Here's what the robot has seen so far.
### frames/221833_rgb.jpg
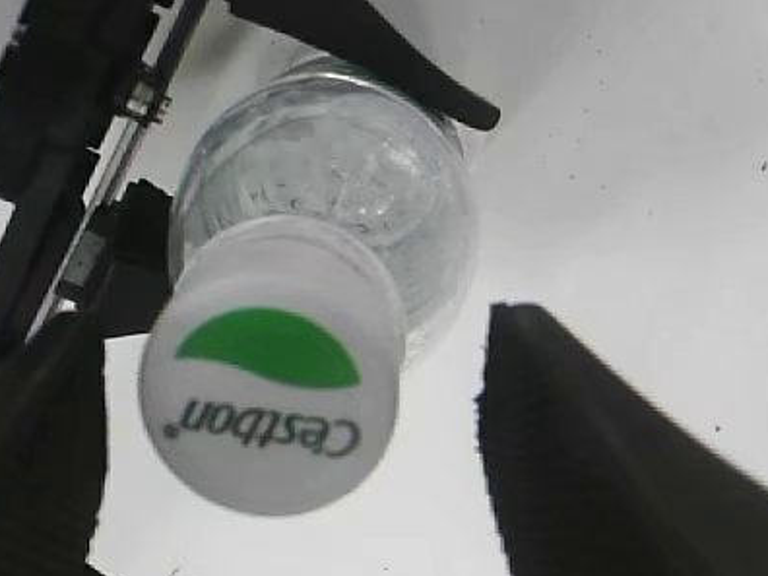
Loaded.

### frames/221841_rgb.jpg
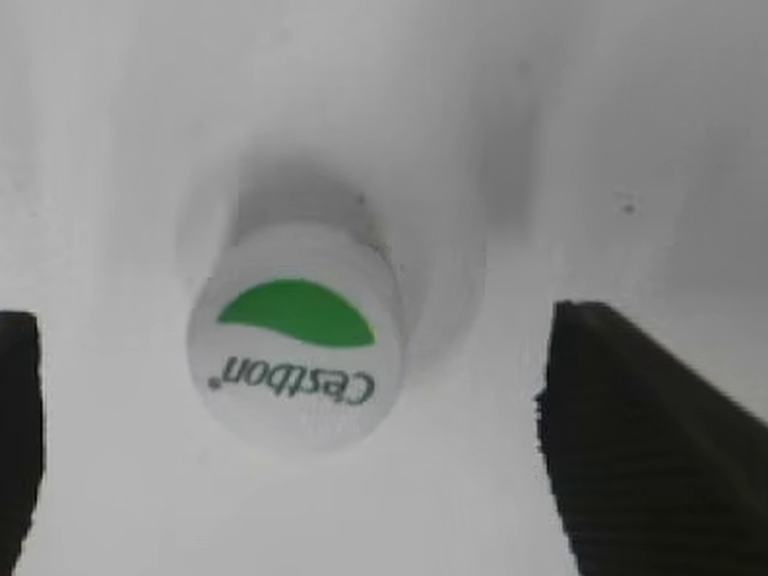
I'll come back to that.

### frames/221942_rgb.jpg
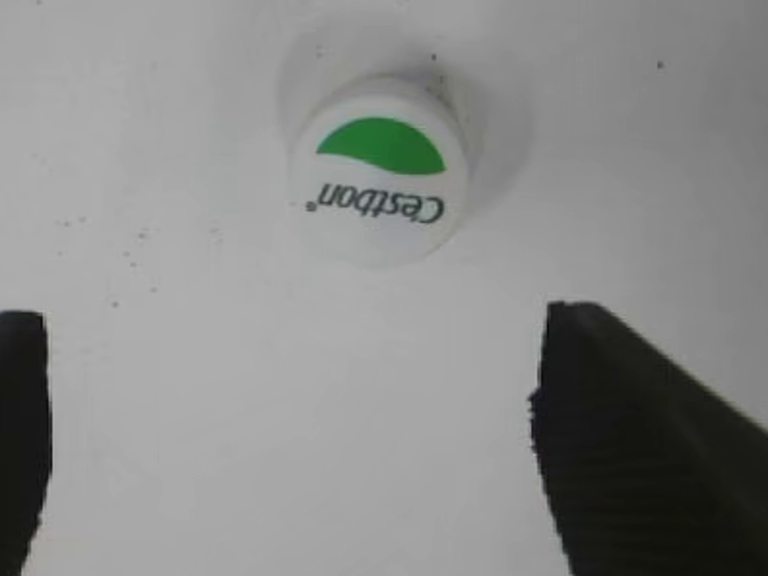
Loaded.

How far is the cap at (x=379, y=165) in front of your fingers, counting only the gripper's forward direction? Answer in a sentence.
The cap at (x=379, y=165) is 2 inches ahead.
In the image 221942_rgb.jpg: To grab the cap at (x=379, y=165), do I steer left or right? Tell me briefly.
right
